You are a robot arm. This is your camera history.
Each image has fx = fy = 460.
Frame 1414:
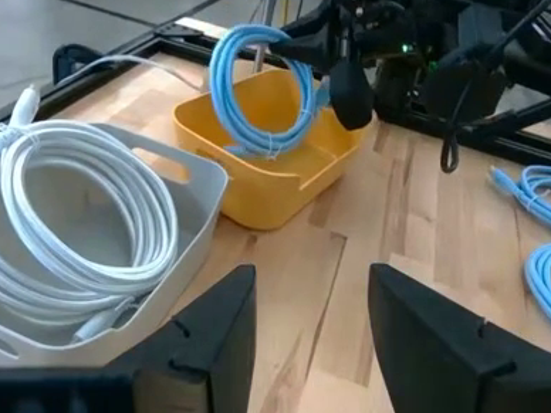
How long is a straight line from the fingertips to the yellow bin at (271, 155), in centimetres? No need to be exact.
35
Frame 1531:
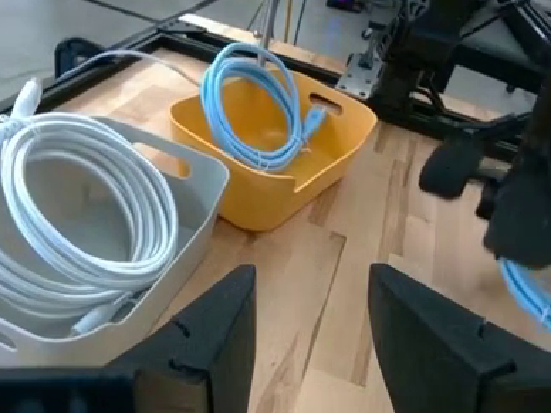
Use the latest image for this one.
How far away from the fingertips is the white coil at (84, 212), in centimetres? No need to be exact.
34
